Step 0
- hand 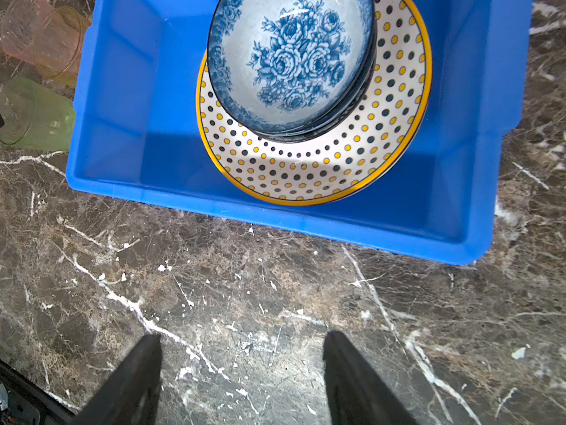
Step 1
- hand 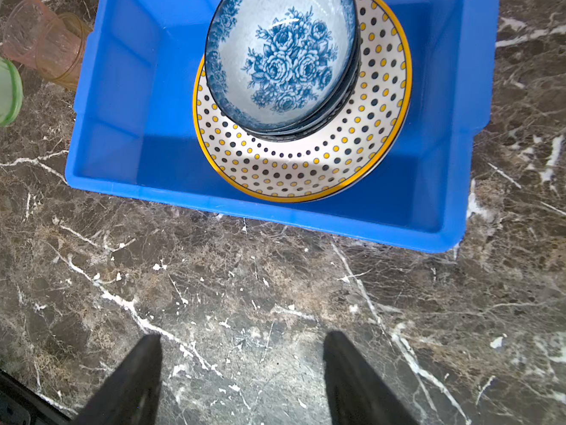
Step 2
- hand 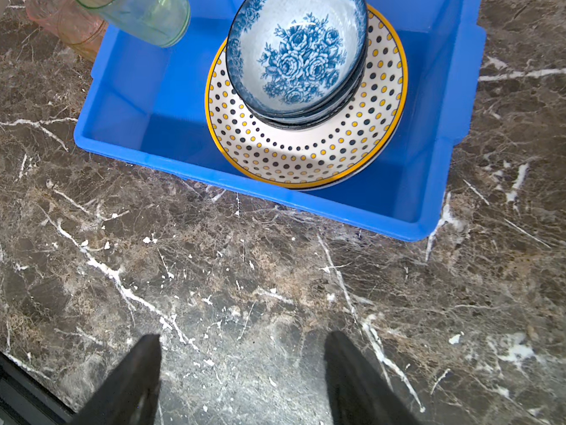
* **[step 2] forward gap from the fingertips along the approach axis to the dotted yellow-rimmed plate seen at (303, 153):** 23cm
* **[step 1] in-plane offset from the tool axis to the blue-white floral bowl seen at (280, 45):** right 4cm / up 8cm
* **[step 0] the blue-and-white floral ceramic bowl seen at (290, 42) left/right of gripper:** right
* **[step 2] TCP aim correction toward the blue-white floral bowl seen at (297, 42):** right 6cm / up 8cm
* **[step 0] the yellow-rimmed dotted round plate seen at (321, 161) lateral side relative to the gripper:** right
